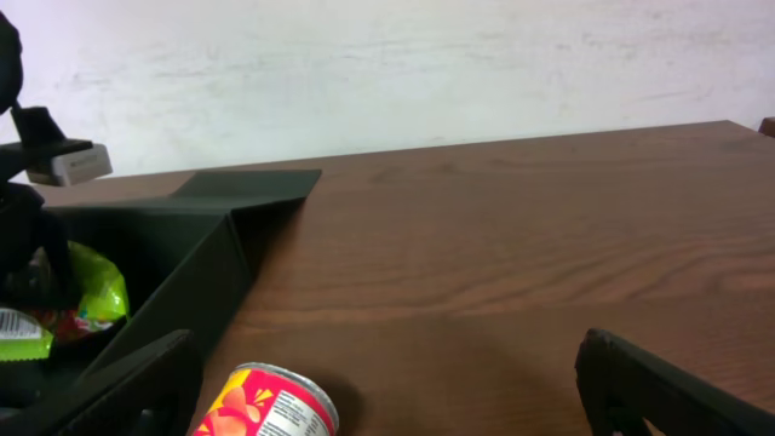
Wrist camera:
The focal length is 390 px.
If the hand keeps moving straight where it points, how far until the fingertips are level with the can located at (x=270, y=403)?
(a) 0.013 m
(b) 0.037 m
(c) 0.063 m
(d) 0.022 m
c
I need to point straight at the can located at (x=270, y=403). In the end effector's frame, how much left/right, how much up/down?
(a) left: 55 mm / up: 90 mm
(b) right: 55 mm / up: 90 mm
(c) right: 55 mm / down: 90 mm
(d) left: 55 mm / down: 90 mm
d
